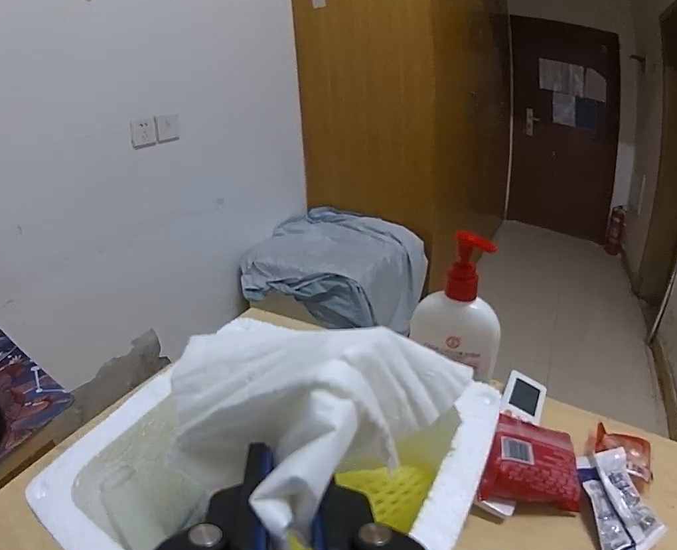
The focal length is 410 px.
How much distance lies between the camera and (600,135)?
9.744 ft

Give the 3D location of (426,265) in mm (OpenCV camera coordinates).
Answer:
(348, -46, 1595)

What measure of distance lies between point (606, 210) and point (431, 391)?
4002mm

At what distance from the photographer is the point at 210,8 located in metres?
1.120

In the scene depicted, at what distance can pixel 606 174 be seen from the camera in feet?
10.053

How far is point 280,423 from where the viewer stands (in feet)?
0.347

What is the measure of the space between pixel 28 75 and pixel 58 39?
0.129 m

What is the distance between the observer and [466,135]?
1.872m

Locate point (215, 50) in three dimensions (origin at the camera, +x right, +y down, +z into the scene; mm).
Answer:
(-379, -782, 1189)

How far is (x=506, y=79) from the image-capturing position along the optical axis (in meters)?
2.938

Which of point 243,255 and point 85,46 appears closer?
point 85,46

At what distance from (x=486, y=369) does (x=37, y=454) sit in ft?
1.661

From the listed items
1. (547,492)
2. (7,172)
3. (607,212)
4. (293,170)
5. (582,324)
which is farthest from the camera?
(607,212)

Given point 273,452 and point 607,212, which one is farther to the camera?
point 607,212

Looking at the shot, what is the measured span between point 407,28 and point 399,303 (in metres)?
1.046

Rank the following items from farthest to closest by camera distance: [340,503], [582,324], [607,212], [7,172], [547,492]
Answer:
[607,212]
[582,324]
[7,172]
[547,492]
[340,503]

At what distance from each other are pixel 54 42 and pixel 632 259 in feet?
11.786

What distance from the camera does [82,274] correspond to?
3.085 ft

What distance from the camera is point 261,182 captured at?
153.7 cm

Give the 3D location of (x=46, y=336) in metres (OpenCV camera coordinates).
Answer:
(-0.757, 0.130, 0.856)

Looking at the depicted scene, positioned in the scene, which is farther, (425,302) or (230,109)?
(230,109)

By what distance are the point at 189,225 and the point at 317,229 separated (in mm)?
540

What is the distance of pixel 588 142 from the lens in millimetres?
3066
